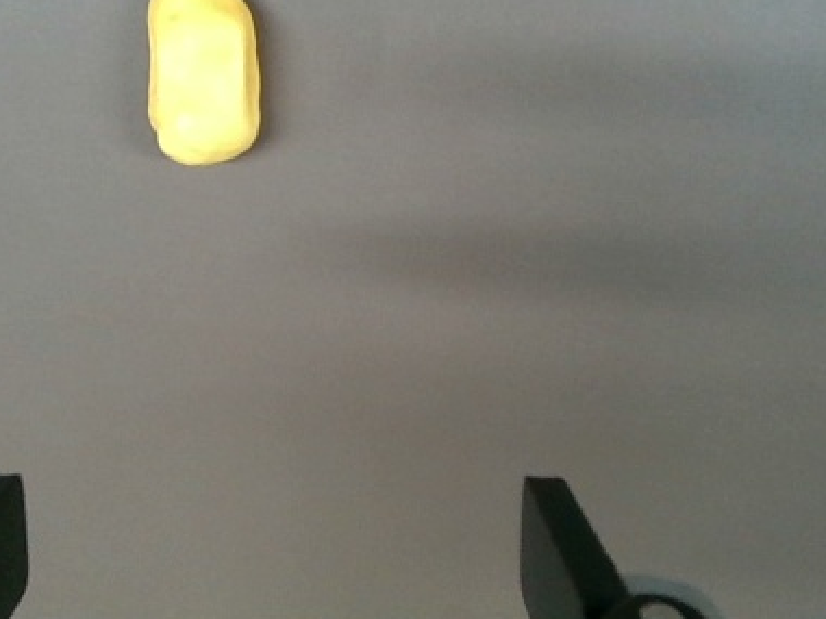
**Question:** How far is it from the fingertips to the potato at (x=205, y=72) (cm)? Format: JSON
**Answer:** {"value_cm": 26.7}

